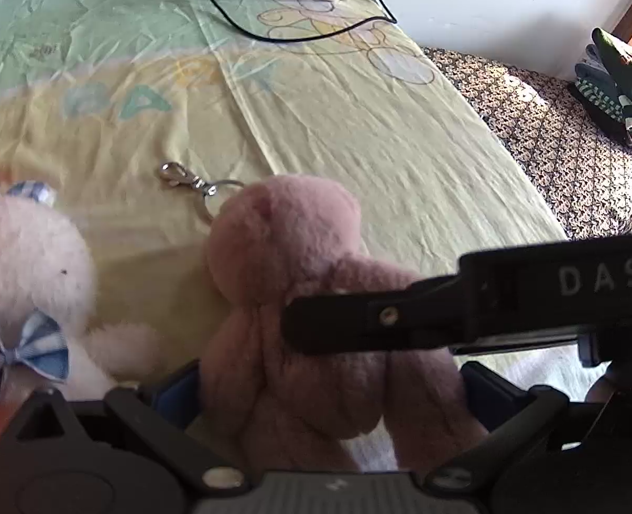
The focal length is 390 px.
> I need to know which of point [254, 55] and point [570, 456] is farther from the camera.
Point [254, 55]
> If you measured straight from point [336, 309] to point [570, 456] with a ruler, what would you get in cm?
Approx. 7.8 cm
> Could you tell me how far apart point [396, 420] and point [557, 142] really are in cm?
Approx. 68.6 cm
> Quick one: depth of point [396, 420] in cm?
Approx. 11.6 cm
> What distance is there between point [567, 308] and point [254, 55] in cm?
Approx. 29.7 cm
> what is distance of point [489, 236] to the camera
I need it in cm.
Approx. 23.4 cm
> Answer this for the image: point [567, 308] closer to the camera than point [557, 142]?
Yep
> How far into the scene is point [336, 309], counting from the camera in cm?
Approx. 11.7 cm
